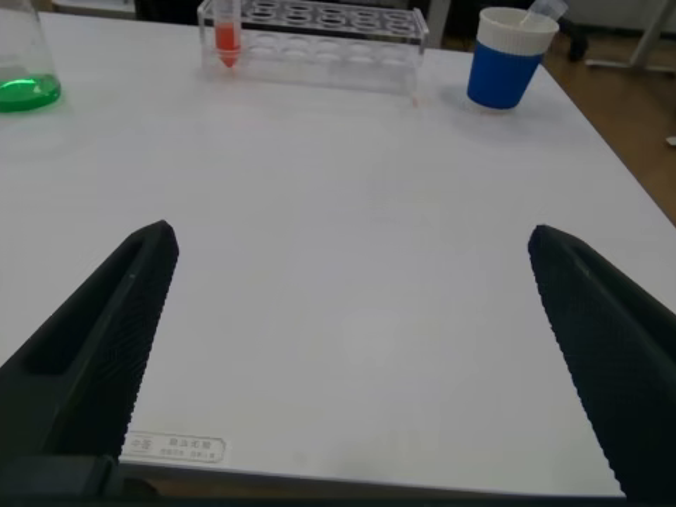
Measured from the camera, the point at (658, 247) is 368 millimetres away.
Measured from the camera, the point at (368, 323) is 283 millimetres away.
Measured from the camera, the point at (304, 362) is 257 millimetres away.
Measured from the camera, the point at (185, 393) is 235 millimetres away.
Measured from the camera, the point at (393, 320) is 287 millimetres away.
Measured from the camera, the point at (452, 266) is 327 millimetres away.
